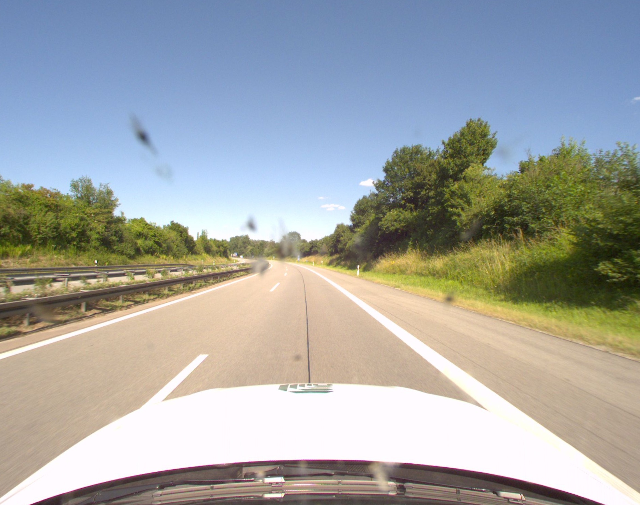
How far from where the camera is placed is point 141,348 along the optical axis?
5.82m

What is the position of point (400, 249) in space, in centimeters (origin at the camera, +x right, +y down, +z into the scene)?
(884, -31, 3772)

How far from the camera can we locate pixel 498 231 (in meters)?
20.3

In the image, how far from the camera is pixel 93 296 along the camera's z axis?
9.12m

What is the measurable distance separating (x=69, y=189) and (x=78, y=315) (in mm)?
40071

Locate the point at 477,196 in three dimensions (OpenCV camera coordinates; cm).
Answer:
(1062, -374, 2342)

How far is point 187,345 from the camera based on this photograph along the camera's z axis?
5.94m

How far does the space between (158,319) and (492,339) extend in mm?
8038

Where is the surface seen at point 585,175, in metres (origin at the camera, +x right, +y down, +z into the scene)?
(14.23, -4.09, 18.85)

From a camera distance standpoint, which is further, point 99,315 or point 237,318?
point 99,315

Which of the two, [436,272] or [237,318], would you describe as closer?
[237,318]

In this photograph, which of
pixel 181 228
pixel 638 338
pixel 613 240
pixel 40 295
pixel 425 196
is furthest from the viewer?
pixel 181 228

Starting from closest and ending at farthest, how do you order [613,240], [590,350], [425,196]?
[590,350] → [613,240] → [425,196]

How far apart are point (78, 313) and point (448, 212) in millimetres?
25247

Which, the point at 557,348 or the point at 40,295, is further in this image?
the point at 40,295

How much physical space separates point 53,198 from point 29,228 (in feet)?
22.1

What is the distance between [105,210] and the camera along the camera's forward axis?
129 ft

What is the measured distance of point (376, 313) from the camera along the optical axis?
9229mm

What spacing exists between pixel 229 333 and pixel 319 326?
6.66ft

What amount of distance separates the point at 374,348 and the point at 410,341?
108 cm

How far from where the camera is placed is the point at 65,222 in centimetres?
3260

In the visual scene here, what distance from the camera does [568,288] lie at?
39.1 feet

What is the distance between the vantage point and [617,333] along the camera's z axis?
7.25 m
